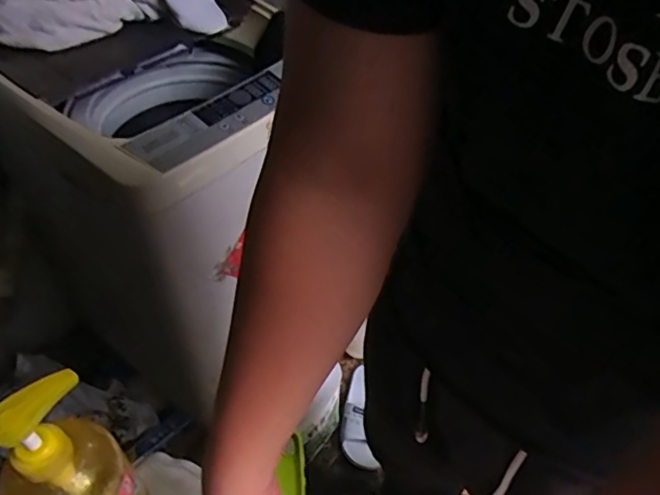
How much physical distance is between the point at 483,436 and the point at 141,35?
83.7cm

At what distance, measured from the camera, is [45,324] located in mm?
1474

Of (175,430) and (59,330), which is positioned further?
(59,330)

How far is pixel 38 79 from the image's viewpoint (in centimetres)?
87.0

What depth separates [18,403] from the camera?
14.14 inches

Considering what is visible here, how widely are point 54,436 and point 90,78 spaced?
2.232 ft

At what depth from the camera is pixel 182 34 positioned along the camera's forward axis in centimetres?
96.8

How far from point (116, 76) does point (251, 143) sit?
10.57 inches

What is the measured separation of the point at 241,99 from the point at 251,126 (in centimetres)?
5.7

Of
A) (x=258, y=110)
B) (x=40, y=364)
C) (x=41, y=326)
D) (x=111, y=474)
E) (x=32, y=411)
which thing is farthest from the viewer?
(x=41, y=326)

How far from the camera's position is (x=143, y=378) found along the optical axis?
139.5 cm

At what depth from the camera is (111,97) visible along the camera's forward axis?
41.56 inches

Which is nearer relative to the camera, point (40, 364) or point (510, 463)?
point (510, 463)

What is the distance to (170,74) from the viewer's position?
1.10 meters

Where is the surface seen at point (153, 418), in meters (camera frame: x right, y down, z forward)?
(-0.428, 0.418, 1.348)

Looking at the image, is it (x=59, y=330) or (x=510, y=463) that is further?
(x=59, y=330)

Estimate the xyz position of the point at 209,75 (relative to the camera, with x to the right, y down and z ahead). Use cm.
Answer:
(-24.9, -35.6, 116.7)

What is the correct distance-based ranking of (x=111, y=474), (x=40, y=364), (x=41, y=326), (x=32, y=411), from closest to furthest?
(x=32, y=411) < (x=111, y=474) < (x=40, y=364) < (x=41, y=326)

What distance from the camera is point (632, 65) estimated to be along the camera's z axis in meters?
0.21

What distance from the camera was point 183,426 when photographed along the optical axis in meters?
1.34

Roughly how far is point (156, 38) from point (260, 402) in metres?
0.78

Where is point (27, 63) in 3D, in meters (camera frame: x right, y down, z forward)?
(-0.468, -0.284, 0.885)

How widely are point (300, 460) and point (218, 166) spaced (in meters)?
0.49
